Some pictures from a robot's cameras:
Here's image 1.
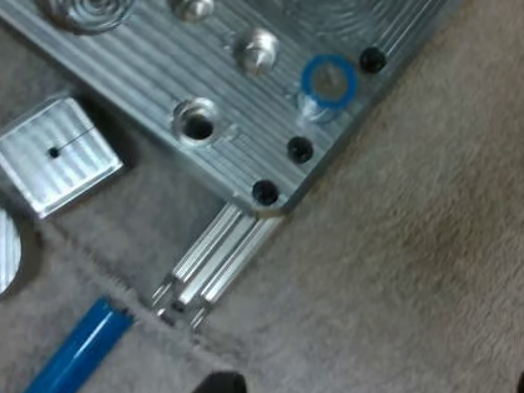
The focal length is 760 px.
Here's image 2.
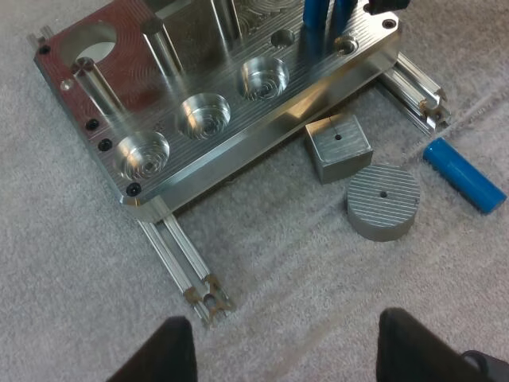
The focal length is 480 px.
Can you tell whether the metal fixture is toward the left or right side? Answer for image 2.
Right.
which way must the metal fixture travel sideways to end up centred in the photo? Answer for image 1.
Right.
